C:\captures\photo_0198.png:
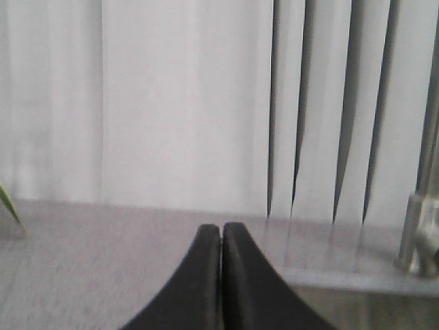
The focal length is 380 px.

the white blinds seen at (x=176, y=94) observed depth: 59 centimeters
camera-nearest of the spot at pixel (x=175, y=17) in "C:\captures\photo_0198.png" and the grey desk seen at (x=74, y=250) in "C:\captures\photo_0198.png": the grey desk seen at (x=74, y=250) in "C:\captures\photo_0198.png"
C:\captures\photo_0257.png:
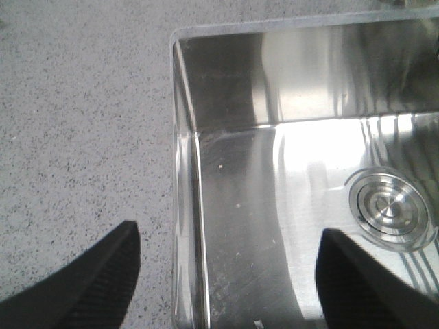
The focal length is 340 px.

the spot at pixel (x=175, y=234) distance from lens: 28 centimeters
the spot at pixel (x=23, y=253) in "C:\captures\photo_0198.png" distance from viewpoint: 44 centimeters
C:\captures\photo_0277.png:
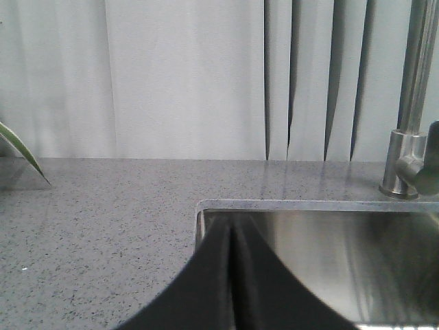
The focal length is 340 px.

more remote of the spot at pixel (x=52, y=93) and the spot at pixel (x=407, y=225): the spot at pixel (x=52, y=93)
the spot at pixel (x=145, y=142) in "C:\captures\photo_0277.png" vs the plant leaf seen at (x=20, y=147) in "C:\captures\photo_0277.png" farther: the spot at pixel (x=145, y=142) in "C:\captures\photo_0277.png"
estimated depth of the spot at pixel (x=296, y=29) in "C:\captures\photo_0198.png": 56 centimeters
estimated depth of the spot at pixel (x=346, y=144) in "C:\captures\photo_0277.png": 61 centimeters
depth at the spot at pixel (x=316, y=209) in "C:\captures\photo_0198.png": 63 centimeters
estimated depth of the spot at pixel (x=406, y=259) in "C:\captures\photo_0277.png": 47 centimeters
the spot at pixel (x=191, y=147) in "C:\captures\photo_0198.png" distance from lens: 60 centimeters
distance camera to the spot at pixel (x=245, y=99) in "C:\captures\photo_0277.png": 59 centimeters
